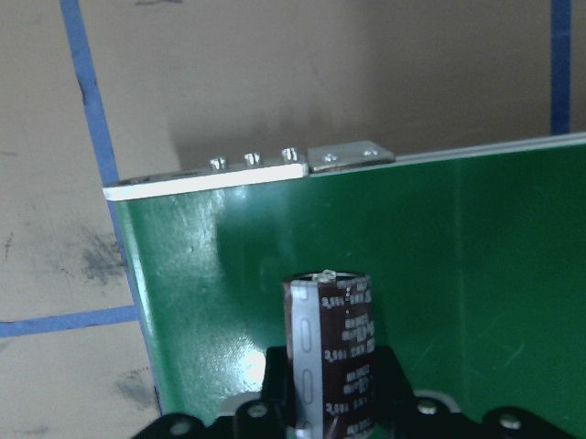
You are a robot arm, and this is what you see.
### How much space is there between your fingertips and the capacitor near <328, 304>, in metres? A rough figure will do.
0.04 metres.

